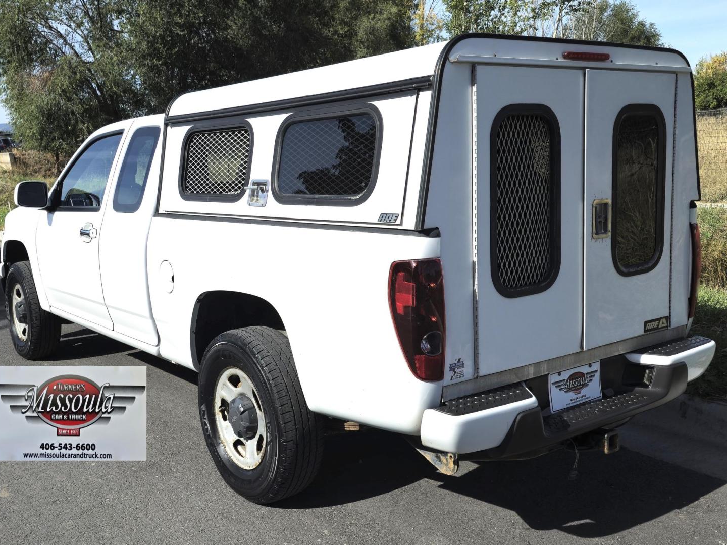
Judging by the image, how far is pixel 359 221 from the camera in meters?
3.21

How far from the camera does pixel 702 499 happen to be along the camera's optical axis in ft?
12.4

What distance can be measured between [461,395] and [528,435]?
328 millimetres

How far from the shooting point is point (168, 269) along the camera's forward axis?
4346 millimetres

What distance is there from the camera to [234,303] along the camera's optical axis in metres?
4.25

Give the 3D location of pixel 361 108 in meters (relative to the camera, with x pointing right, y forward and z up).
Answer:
(-0.01, 3.24, 0.73)

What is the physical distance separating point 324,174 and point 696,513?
251 cm

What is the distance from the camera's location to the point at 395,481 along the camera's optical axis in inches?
160

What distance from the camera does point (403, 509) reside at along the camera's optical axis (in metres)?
3.74

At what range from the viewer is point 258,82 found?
3904 millimetres

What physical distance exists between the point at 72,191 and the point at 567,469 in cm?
408

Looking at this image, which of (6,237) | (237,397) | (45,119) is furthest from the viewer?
(45,119)

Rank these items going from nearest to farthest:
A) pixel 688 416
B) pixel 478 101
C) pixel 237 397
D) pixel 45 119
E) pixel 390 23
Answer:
pixel 478 101 < pixel 237 397 < pixel 688 416 < pixel 45 119 < pixel 390 23

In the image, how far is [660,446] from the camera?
444 centimetres

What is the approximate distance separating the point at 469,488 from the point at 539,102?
6.84ft

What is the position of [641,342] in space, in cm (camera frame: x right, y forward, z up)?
(147, 385, -37)

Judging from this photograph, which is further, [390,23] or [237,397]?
[390,23]

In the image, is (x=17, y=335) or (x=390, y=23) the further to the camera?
(x=390, y=23)

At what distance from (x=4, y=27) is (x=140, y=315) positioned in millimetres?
19157

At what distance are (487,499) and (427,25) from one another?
135ft

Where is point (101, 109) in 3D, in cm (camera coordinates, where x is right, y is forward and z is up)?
(-782, 2171, 488)

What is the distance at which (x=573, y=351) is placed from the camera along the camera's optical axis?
350 centimetres

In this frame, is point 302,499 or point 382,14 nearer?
point 302,499
